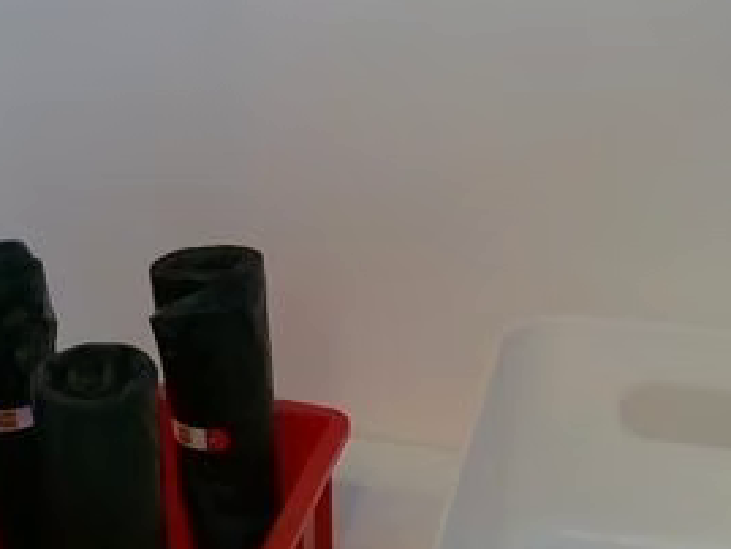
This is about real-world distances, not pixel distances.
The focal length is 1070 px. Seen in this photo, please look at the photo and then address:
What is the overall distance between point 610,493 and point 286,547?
17.9 cm

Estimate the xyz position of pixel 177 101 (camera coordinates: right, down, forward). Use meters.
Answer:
(-0.102, -0.094, 0.578)

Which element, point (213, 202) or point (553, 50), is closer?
point (553, 50)

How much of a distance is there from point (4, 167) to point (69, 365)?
29.9 cm

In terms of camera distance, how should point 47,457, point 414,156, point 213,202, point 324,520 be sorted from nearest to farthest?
point 47,457 → point 324,520 → point 414,156 → point 213,202

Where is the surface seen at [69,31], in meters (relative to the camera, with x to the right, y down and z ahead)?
(-0.162, -0.133, 0.578)

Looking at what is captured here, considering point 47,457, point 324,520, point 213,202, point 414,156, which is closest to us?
point 47,457

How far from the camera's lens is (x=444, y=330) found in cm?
59.3

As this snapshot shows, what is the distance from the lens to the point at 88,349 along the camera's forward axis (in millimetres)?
370

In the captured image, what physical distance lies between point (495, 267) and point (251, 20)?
182 millimetres

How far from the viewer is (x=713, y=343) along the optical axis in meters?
0.49

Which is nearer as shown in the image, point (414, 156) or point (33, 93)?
point (414, 156)

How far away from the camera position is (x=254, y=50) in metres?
0.56

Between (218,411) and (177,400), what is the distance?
18 millimetres

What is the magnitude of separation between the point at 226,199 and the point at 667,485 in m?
0.27

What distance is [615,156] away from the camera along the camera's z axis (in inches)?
20.89

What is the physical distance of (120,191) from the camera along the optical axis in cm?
60.8

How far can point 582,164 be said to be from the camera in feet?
1.76

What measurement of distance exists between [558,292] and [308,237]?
138 millimetres

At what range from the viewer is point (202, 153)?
58.6 cm

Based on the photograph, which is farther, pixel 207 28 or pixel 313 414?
pixel 207 28

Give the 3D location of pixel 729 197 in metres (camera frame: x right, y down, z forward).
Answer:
(0.176, -0.038, 0.524)

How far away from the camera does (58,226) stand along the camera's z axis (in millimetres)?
628
